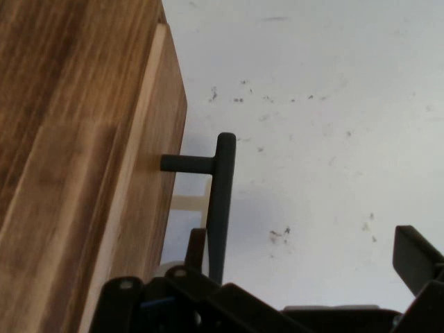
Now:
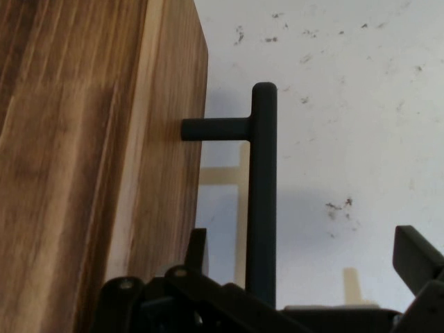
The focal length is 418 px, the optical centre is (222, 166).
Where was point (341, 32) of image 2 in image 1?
[293, 100]
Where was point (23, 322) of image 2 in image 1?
[38, 281]
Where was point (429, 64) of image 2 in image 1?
[357, 131]
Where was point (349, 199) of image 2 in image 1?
[287, 228]
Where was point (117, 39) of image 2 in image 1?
[122, 93]
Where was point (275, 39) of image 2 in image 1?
[241, 100]
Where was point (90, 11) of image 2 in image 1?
[104, 71]
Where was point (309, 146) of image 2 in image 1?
[261, 186]
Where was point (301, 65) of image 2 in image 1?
[260, 122]
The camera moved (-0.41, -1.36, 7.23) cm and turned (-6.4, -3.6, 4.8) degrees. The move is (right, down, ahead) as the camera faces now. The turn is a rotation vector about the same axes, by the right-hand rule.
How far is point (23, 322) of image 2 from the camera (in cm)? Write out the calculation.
In image 1: (38, 281)
Lens distortion: small
With the camera's turn undone = (38, 281) rotated by (6.4, 3.6, -4.8) degrees = (80, 243)
Parallax in y = 243 − 322 = -79 px
Pixels from centre = 243 − 166 = 77 px
Depth = (focal length × move down − pixels from centre × move ahead) ÷ parallax = (418 × (-1.36) − 77 × 7.23) ÷ (-79) = (-568.48 − 556.71) ÷ (-79) = -1125.19 ÷ (-79) = 14.2 cm
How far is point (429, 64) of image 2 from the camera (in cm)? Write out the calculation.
In image 1: (357, 131)
Lens distortion: small
With the camera's turn undone = (357, 131) rotated by (6.4, 3.6, -4.8) degrees = (384, 69)
Parallax in x = 384 − 429 = -45 px
Pixels from centre = 384 − 222 = 162 px
Depth = (focal length × move right − pixels from centre × move ahead) ÷ parallax = (418 × (-0.41) − 162 × 7.23) ÷ (-45) = (-171.38 − 1171.26) ÷ (-45) = -1342.64 ÷ (-45) = 29.8 cm
